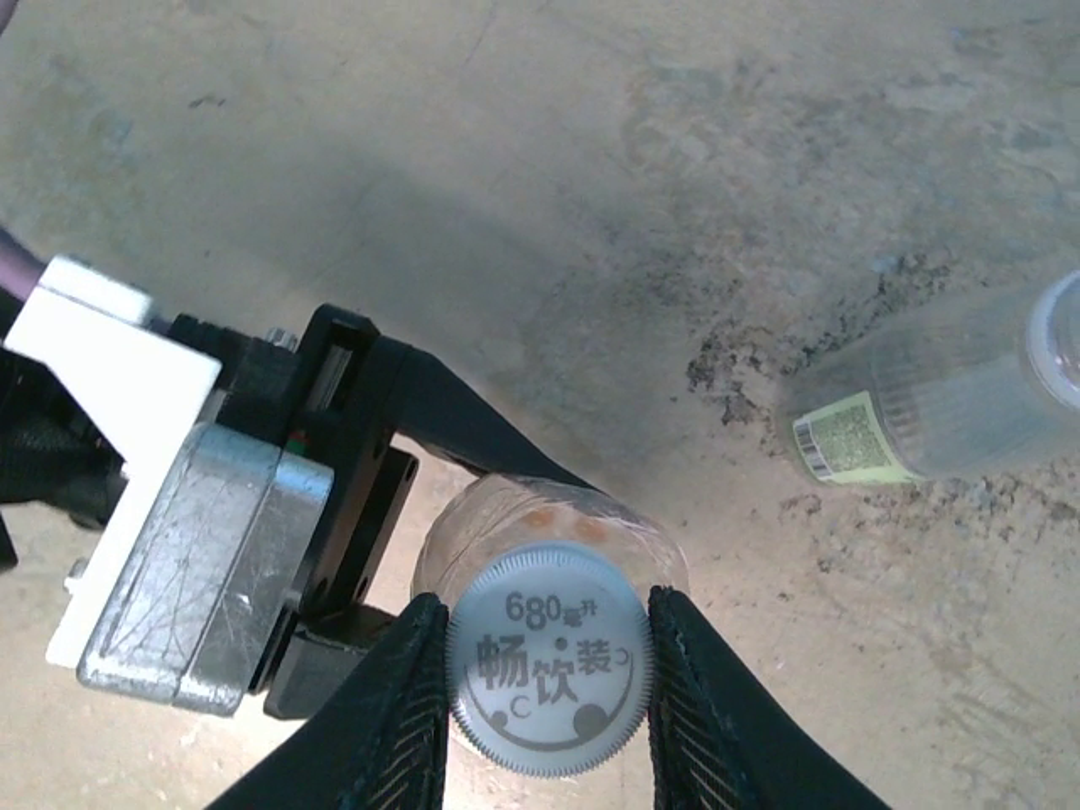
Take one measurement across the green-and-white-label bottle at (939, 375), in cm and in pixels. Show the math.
Real size ~ 5.9 cm
Edges: (916, 309), (976, 478)
Size in the image = sqrt((976 - 916)**2 + (478 - 309)**2) = 179 px
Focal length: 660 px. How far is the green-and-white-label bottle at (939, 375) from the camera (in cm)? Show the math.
Distance = focal length * real size / size in the image = 660 * 5.9 / 179 = 21.8 cm
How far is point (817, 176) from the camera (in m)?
0.373
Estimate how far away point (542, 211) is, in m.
0.374
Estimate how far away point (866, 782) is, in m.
0.321
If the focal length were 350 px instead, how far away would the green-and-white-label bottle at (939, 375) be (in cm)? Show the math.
Distance = focal length * real size / size in the image = 350 * 5.9 / 179 = 11.5 cm
